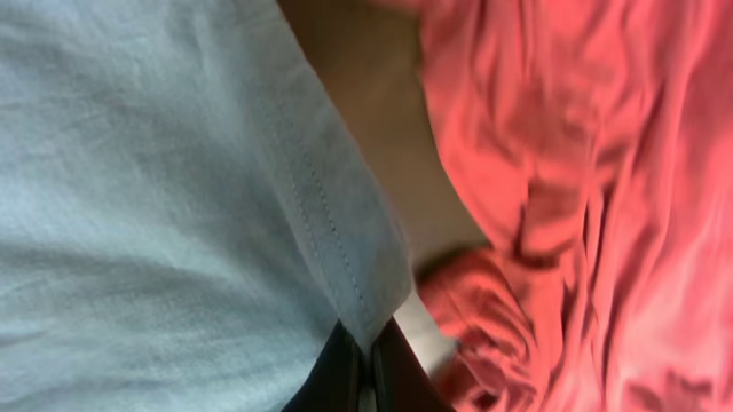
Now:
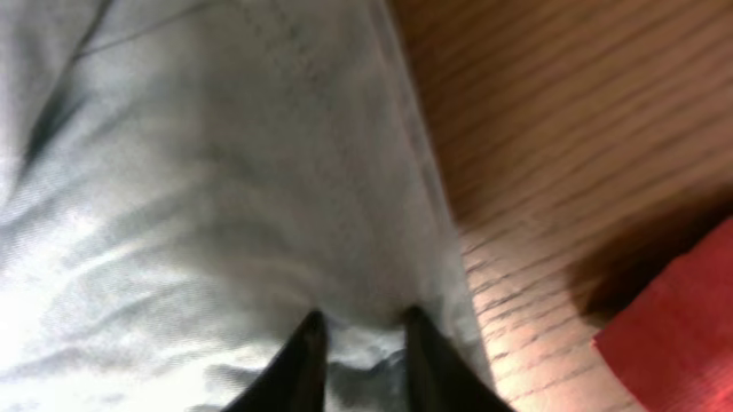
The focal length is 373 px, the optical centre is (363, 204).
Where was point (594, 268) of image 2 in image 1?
[419, 270]
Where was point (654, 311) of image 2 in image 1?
[431, 283]
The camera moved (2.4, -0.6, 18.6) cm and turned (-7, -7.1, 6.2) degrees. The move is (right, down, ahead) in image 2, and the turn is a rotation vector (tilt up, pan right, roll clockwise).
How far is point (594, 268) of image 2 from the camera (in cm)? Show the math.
In image 1: (419, 270)
Lens distortion: small
With the camera's turn undone = (419, 270) rotated by (7, 7.1, -6.2) degrees = (471, 216)
Parallax in x = 471 − 594 = -123 px
Pixels from centre = 471 − 363 = 108 px
Depth = (focal length × move right − pixels from centre × move ahead) / parallax = (373 × 2.4 − 108 × 18.6) / (-123) = (895.2 − 2008.8) / (-123) = -1113.6 / (-123) = 9.1 cm
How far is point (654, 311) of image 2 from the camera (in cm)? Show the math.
In image 1: (431, 283)
Lens distortion: small
With the camera's turn undone = (431, 283) rotated by (7, 7.1, -6.2) degrees = (484, 228)
Parallax in x = 484 − 654 = -170 px
Pixels from centre = 484 − 363 = 121 px
Depth = (focal length × move right − pixels from centre × move ahead) / parallax = (373 × 2.4 − 121 × 18.6) / (-170) = (895.2 − 2250.6) / (-170) = -1355.4 / (-170) = 8.0 cm
